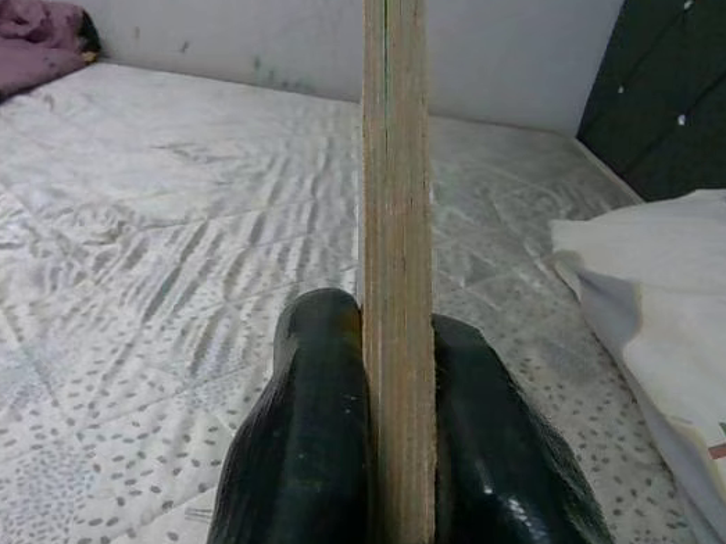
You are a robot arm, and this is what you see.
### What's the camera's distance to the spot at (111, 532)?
about 364mm

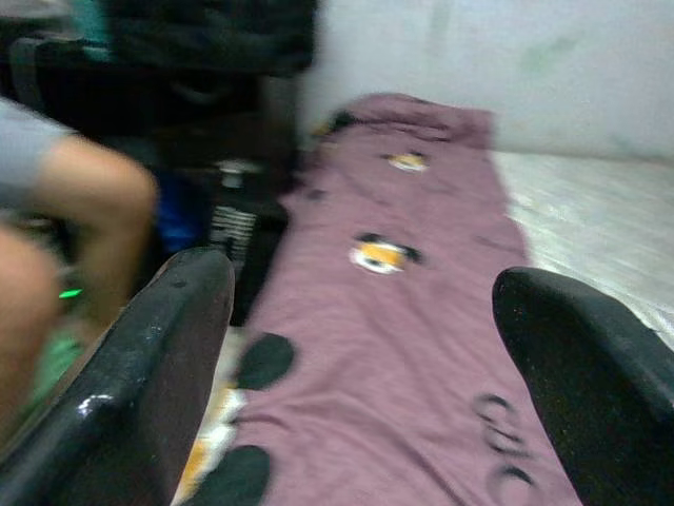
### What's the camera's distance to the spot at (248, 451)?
about 437mm

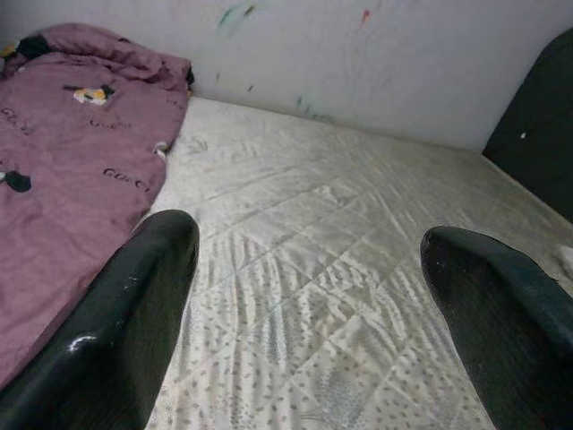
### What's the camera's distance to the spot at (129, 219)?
about 628mm

